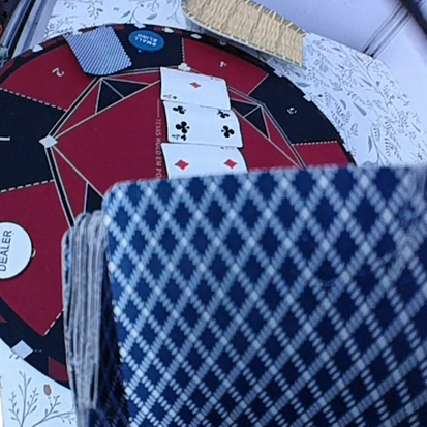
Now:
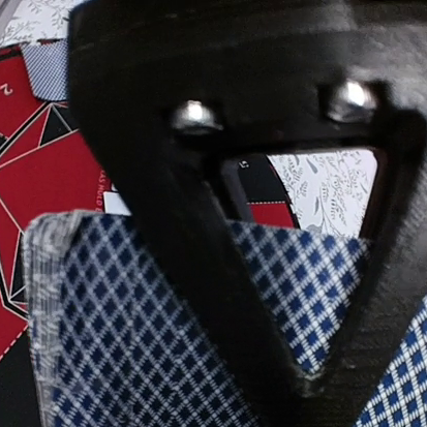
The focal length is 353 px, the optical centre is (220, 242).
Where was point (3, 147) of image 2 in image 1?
[63, 117]
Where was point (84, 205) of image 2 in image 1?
[144, 155]
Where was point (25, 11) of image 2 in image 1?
[61, 9]
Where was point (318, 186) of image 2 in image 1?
[369, 127]
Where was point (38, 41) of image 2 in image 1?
[79, 31]
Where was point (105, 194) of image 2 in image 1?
[163, 145]
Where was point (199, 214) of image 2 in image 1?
moved
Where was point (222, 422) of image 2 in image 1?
moved
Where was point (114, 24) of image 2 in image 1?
moved
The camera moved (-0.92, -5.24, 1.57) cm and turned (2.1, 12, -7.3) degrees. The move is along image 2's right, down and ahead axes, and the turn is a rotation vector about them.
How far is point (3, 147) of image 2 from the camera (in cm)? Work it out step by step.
In image 1: (63, 117)
Lens distortion: too large to triangulate
Estimated depth ~ 26.7 cm
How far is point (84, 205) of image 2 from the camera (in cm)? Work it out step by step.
In image 1: (144, 155)
Lens distortion: too large to triangulate
Estimated depth ~ 29.8 cm
